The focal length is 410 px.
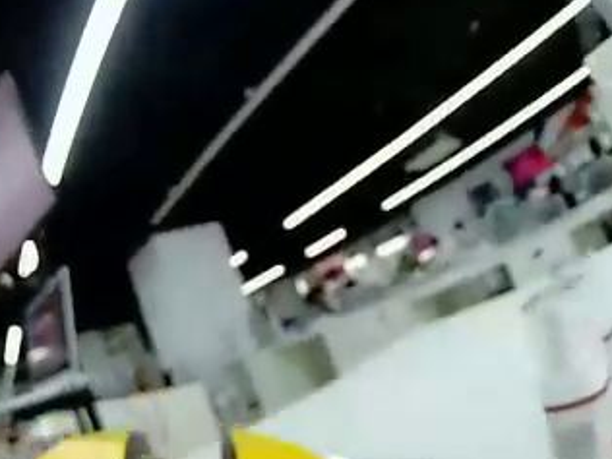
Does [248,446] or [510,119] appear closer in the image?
[248,446]

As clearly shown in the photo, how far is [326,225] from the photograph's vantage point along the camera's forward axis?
5164mm

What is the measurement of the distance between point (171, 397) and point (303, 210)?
337.6 cm

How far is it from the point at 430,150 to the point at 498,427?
509.5 cm

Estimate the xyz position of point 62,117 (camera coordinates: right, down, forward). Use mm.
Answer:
(-1441, -725, 2141)

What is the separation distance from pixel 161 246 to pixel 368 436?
14.748ft

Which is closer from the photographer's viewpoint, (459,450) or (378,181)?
(459,450)

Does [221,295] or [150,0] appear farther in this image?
[221,295]

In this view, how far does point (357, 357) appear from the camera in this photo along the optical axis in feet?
8.972

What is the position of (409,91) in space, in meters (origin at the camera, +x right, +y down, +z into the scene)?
(1.170, -1.434, 4.157)

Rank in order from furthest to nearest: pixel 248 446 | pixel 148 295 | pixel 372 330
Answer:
pixel 148 295, pixel 372 330, pixel 248 446

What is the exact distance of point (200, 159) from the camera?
12.506 feet

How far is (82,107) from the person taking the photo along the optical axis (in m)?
2.161

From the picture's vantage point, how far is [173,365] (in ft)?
12.984

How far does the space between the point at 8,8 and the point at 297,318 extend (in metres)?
4.203

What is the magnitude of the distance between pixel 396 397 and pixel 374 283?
437.2 cm

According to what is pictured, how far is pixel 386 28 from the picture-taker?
3.079 meters

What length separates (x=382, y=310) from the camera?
2.730 m

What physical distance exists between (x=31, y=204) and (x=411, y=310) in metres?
2.383

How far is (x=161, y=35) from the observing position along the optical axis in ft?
7.854

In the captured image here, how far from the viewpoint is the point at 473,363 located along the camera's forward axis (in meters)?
0.523

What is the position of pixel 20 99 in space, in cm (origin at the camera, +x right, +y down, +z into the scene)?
(-60.6, -30.6, 71.8)

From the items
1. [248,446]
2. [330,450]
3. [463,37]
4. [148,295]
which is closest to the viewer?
[248,446]
